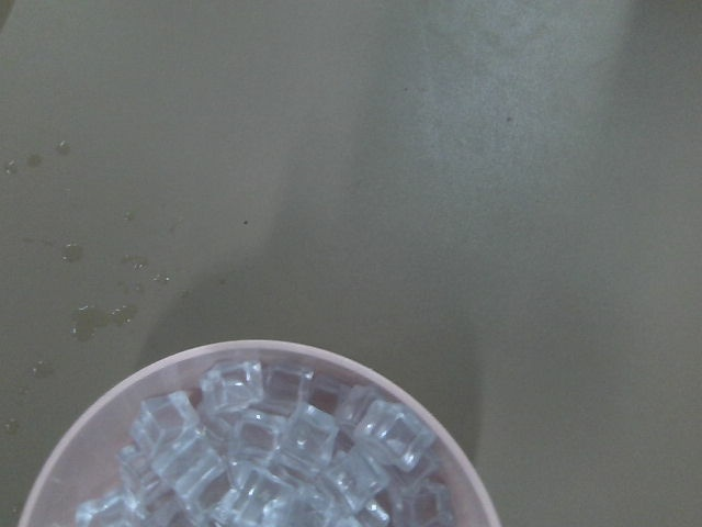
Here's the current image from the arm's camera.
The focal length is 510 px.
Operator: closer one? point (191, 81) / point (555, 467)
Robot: Point (555, 467).
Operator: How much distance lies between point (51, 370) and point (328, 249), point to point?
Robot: Approximately 18.5 centimetres.
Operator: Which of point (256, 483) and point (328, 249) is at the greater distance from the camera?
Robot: Point (328, 249).
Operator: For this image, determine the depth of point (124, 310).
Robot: Approximately 31.0 centimetres.
